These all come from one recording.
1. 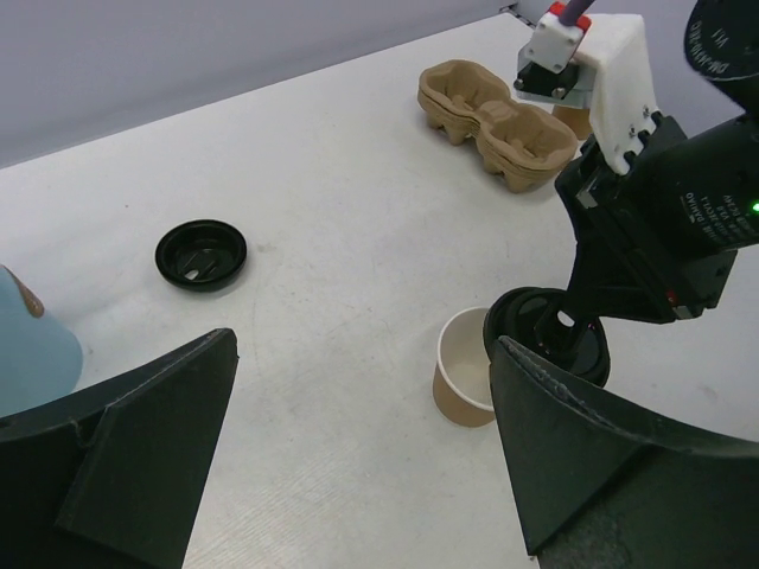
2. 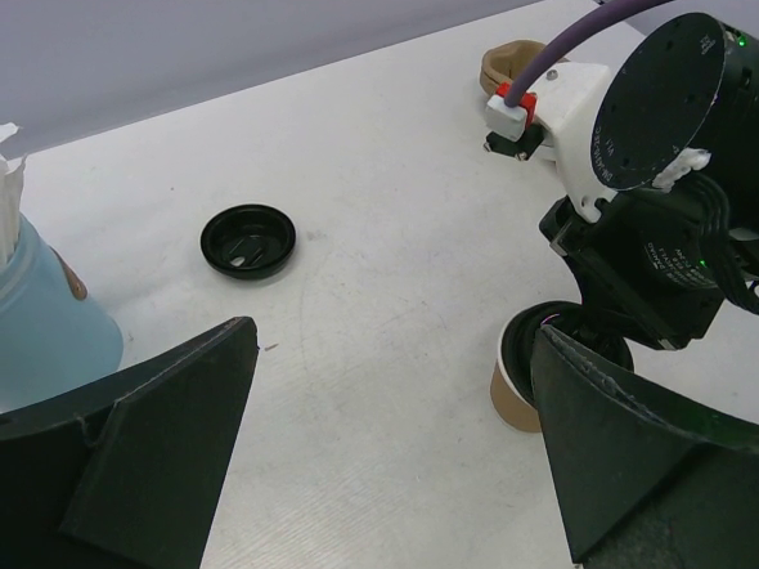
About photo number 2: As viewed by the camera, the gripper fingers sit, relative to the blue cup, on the right.
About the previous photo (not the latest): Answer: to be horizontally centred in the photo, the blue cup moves right.
